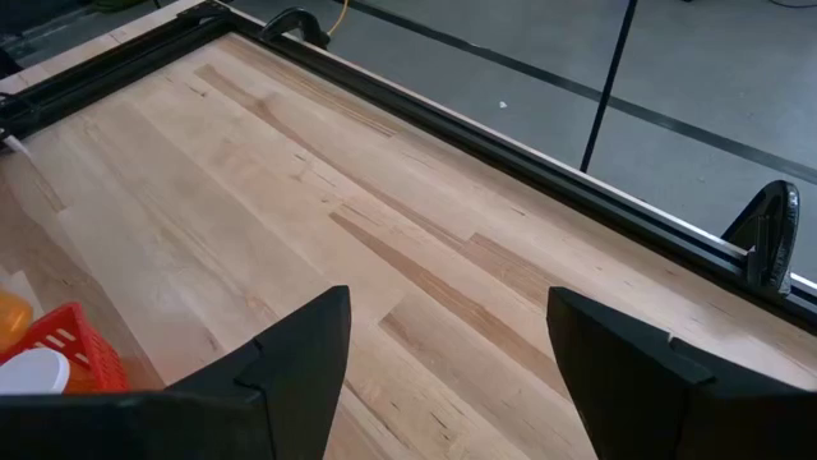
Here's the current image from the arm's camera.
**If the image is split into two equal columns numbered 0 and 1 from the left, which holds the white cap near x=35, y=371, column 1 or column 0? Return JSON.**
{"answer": "column 0"}

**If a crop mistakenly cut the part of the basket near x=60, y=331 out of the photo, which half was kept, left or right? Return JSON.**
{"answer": "right"}

